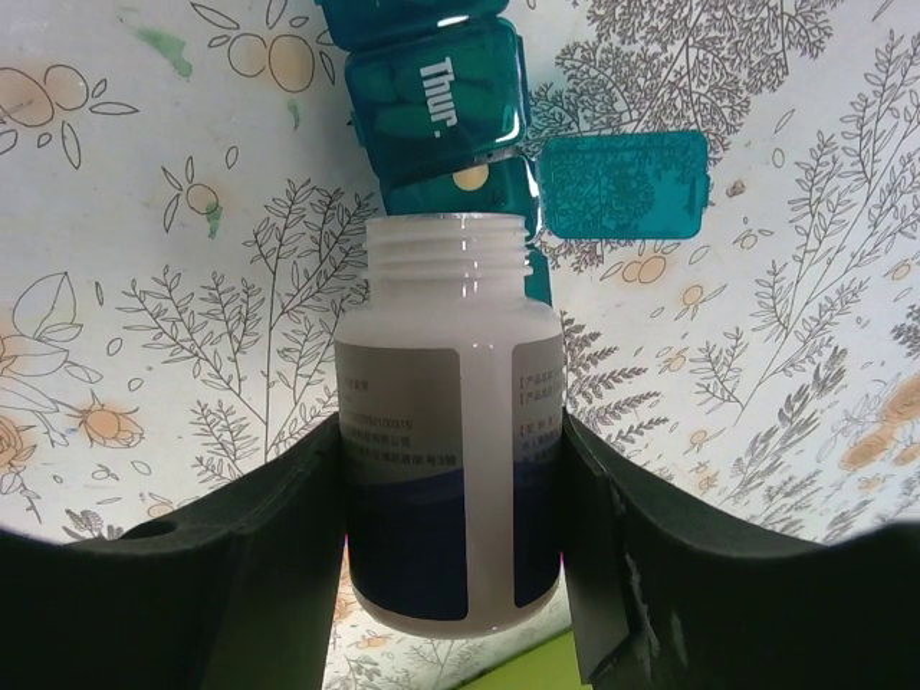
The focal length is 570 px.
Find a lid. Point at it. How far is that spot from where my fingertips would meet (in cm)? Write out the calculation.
Where the fingertips would meet: pixel (455, 424), depth ≈ 14.9 cm
Lid: pixel (608, 186), depth ≈ 13.9 cm
Forward = object depth - fingertip depth = 13.9 - 14.9 = -1.0 cm
Right of the fingertips ≈ 3.8 cm
Down from the fingertips ≈ -6.0 cm
Total distance = √(forward² + right² + down²) = √((-1.0)² + 3.8² + (-6.0)²) = 7.2 cm
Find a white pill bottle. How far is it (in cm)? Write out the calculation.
Location: (449, 362)
Opposite edges: (449, 214), (449, 637)
Size in the image = 637 - 214 = 423 px
Actual size ≈ 8.5 cm
Depth = focal length · actual size / size in the image = 570 · 8.5 / 423 = 11.5 cm
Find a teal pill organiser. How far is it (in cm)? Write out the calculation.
Location: (439, 101)
Opposite edges: (356, 125), (524, 78)
Size in the image = √((524 - 356)² + (125 - 78)²) = 174 px
Actual size ≈ 3.9 cm
Depth = focal length · actual size / size in the image = 570 · 3.9 / 174 = 12.8 cm
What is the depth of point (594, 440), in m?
0.120
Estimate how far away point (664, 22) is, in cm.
14.9
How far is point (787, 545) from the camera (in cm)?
6.5
